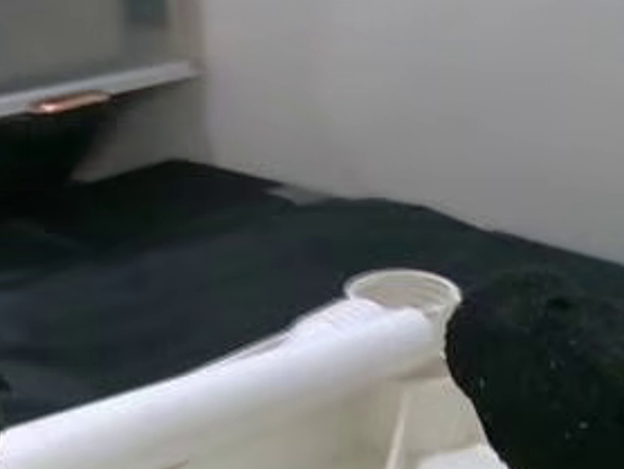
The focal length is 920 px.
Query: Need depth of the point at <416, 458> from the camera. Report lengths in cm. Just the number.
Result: 35.3
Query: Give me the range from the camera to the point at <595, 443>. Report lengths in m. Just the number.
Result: 0.082
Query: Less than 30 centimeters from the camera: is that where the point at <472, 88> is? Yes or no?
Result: No.
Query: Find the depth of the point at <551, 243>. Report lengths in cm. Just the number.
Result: 61.4
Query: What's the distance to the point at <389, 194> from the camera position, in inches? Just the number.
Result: 27.5
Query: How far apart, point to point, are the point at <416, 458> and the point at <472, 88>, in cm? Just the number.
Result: 33.5
